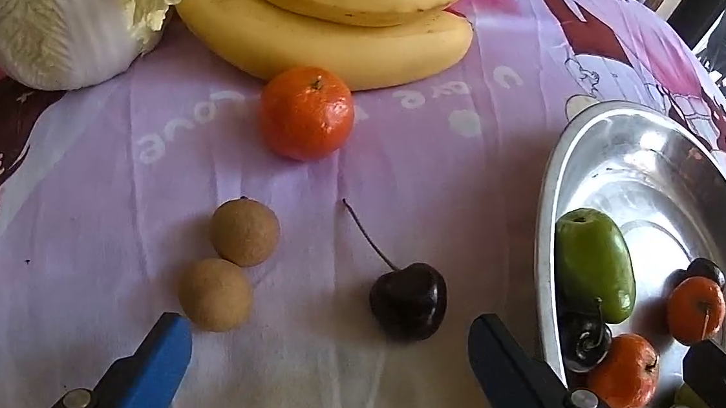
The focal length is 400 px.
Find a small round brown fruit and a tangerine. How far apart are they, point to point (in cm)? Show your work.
Small round brown fruit: pixel (244, 226), depth ≈ 13.5 cm
Tangerine: pixel (305, 107), depth ≈ 14.9 cm
Offset in the image plane ≈ 5.0 cm
Depth offset = 14.9 - 13.5 = 1.4 cm
Distance = √(offset in the image plane² + depth offset²) = √(5.0² + 1.4²) = 5.2 cm
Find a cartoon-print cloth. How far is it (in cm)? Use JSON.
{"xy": [4, 238], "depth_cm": 13.6}
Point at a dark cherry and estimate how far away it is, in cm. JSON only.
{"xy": [406, 299], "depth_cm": 13.3}
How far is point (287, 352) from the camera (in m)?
0.135
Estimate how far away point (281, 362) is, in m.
0.134
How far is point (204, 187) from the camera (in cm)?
15.8
